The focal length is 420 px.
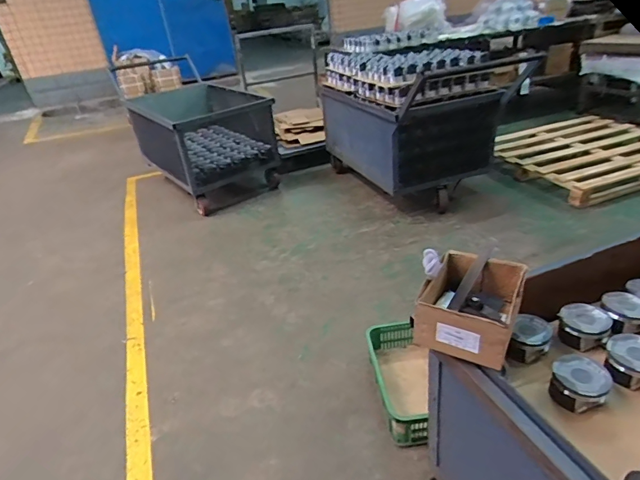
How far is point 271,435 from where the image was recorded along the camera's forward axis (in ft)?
4.560

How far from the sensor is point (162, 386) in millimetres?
1612

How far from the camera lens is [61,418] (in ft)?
5.218

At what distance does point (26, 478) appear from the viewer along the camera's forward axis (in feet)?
4.541

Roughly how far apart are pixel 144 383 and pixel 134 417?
136mm

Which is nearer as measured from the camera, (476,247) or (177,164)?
(476,247)

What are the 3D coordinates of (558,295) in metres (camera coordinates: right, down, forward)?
(0.636, 0.150, 1.122)

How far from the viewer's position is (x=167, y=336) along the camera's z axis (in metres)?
1.808

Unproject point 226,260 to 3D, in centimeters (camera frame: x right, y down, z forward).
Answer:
(-51.5, 11.3, 231.2)

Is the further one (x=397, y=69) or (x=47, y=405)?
(x=397, y=69)

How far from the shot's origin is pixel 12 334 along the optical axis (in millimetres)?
2206

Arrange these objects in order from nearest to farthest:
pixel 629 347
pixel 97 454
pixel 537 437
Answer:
pixel 537 437 → pixel 629 347 → pixel 97 454

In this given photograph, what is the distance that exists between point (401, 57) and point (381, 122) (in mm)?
364

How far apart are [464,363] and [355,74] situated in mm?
2321

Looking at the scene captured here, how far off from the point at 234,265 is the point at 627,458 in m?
1.888

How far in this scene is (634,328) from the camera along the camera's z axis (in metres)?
0.886

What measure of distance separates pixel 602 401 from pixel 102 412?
1624 millimetres

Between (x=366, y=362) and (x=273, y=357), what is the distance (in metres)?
0.480

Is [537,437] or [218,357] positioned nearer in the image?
[537,437]

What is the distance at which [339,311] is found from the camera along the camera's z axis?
1932 millimetres

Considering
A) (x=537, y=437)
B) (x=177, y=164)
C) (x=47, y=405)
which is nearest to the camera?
(x=537, y=437)

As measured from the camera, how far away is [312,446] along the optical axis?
1358 mm

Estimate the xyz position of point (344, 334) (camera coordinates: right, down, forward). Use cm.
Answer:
(10.5, 40.5, 180.3)
